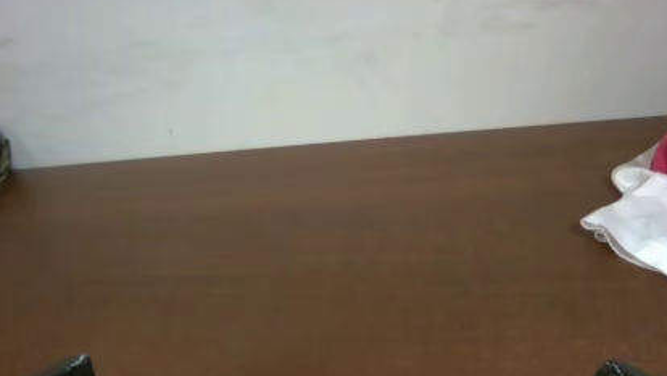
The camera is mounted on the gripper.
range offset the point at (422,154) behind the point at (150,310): 0.166 m
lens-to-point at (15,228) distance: 0.577 m
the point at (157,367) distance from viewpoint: 0.351 m
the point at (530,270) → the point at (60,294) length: 0.384 m
